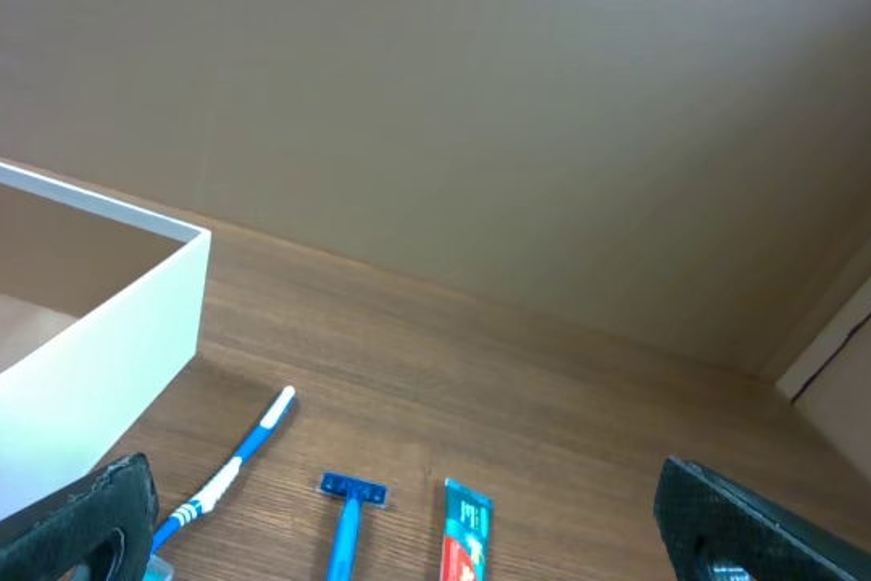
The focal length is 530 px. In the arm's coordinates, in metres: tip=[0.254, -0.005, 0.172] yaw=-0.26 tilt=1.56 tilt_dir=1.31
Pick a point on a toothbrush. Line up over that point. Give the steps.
Toothbrush: at (204, 501)
Going straight down, the gripper lands: below the picture
Error right in the picture ≈ -0.065 m
Error up in the picture ≈ 0.128 m
Picture right, in the arm's axes = (cos(yaw), sin(yaw)) = (cos(-0.26), sin(-0.26)) = (0.966, -0.257)
Picture up, in the arm's axes = (-sin(yaw), cos(yaw)) = (0.257, 0.966)
Move = error right * picture right + error up * picture up = -0.065 * (0.966, -0.257) + 0.128 * (0.257, 0.966) = (-0.030, 0.140) m
Target = tip + move = (0.254, -0.005) + (-0.030, 0.140) = (0.224, 0.135) m
Distance to move = sqrt((-0.030)^2 + 0.140^2) = 0.143 m
Lined up already (within 0.02 m)? 0.143 >= 0.02, so no
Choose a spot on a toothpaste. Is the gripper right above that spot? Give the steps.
Toothpaste: at (468, 507)
Going straight down, the gripper lands: below the picture
Error right in the picture ≈ 0.086 m
Error up in the picture ≈ 0.166 m
Picture right, in the arm's axes = (cos(yaw), sin(yaw)) = (cos(-0.26), sin(-0.26)) = (0.966, -0.257)
Picture up, in the arm's axes = (-sin(yaw), cos(yaw)) = (0.257, 0.966)
Move = error right * picture right + error up * picture up = 0.086 * (0.966, -0.257) + 0.166 * (0.257, 0.966) = (0.126, 0.138) m
Target = tip + move = (0.254, -0.005) + (0.126, 0.138) = (0.380, 0.133) m
Distance to move = sqrt(0.126^2 + 0.138^2) = 0.187 m
Lined up (within 0.02 m)? 0.187 >= 0.02, so no
